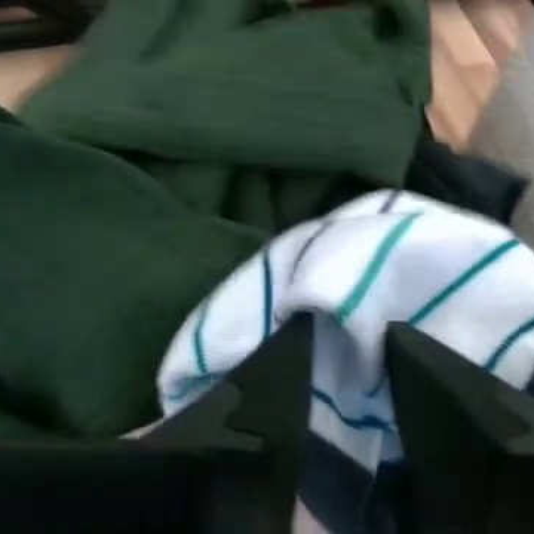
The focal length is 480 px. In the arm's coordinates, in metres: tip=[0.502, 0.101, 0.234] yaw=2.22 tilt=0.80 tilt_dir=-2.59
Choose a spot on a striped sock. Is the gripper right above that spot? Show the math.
Striped sock: at (380, 297)
Where the gripper would land: (351, 350)
Offset right in the image ~ 0.005 m
Offset up in the image ~ 0.009 m
Image right, in the arm's axes = (cos(yaw), sin(yaw)) = (cos(2.22), sin(2.22)) = (-0.605, 0.797)
Image up, in the arm's axes = (-sin(yaw), cos(yaw)) = (-0.797, -0.605)
Move = offset right * image right + offset up * image up = 0.005 * (-0.605, 0.797) + 0.009 * (-0.797, -0.605) = (-0.010, -0.001) m
Goal = tip + move = (0.502, 0.101) + (-0.010, -0.001) = (0.492, 0.100) m
Length of the move = sqrt((-0.010)**2 + (-0.001)**2) = 0.010 m
Lined up (within 0.02 m)? 0.010 < 0.02, so yes
